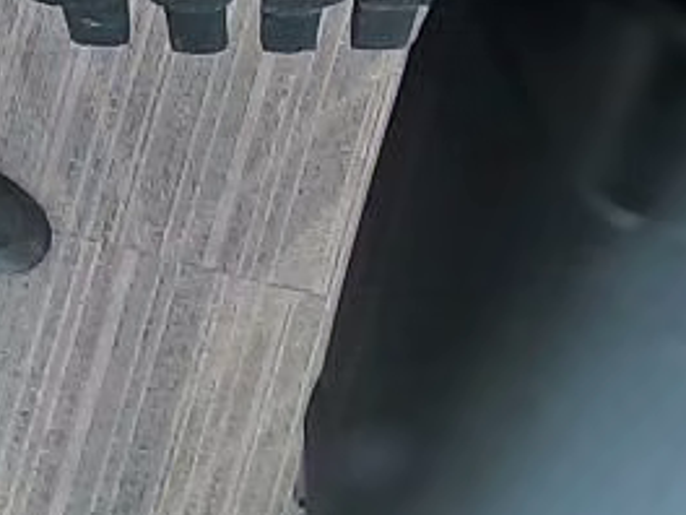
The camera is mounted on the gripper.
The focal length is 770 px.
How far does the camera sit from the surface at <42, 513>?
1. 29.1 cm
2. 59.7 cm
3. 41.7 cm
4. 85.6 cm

2

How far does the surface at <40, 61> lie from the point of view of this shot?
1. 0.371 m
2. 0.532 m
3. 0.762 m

2

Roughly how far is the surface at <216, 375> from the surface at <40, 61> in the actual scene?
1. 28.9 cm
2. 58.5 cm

1

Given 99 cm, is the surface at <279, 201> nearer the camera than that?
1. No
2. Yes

2

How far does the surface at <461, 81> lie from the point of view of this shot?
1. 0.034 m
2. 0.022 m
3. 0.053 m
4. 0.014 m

3

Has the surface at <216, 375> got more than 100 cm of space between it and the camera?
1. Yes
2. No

2

